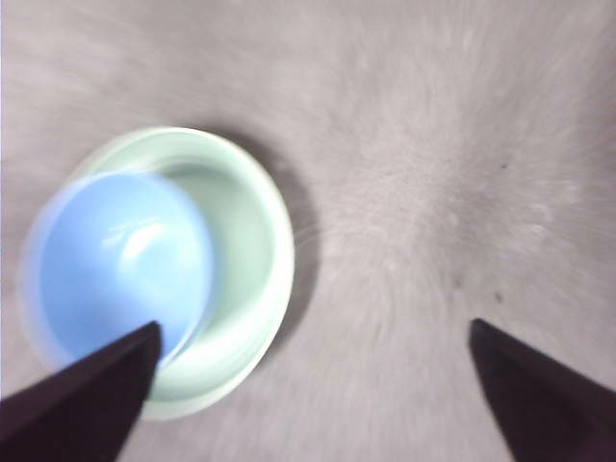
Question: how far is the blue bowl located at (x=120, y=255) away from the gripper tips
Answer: Looks like 24.5 centimetres.

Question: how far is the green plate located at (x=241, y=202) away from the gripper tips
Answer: Looks like 18.5 centimetres.

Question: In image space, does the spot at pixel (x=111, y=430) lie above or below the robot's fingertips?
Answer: In the picture, the spot at pixel (x=111, y=430) is below the robot's fingertips.

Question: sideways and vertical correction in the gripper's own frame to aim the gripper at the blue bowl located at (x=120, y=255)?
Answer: Move 14.4 centimetres to the left and 6.2 centimetres down.

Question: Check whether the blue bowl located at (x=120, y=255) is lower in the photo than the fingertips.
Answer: No.

